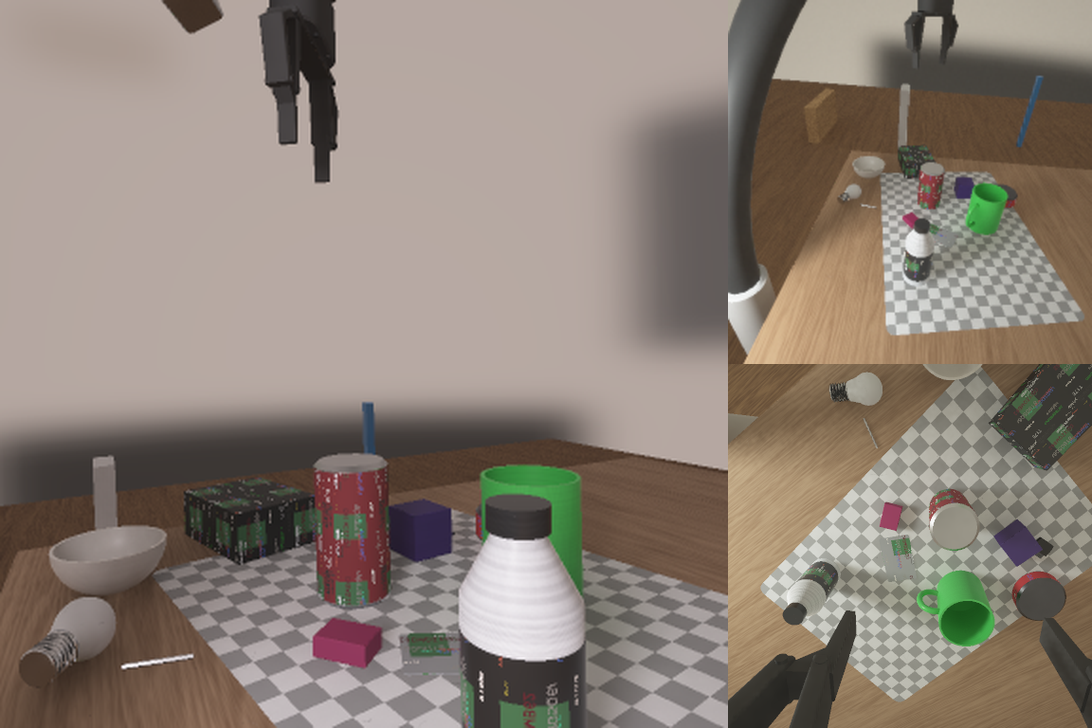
The mug @ 963,614 is how far from the camera?
A) 56.3 centimetres B) 112.6 centimetres
=> A
Let me know the depth of the card @ 897,558.
A) 90.5 centimetres B) 149.5 centimetres C) 33.2 centimetres D) 54.8 centimetres
=> D
Which is closer: the point at 741,566, the can @ 953,521?
A) the can @ 953,521 B) the point at 741,566
=> A
Depth to the bulb @ 858,390, please.
A) 19.5 centimetres B) 42.4 centimetres
=> B
